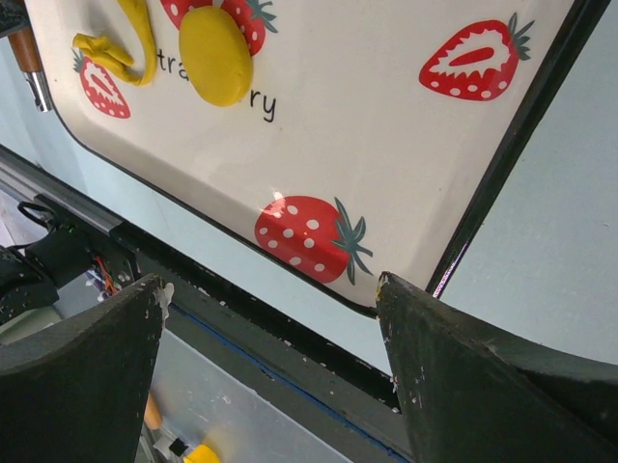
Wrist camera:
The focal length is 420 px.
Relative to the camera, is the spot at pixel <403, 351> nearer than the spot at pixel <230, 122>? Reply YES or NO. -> YES
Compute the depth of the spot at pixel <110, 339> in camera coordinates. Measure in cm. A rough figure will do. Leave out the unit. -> 9
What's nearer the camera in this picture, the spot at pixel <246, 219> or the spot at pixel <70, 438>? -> spot at pixel <70, 438>
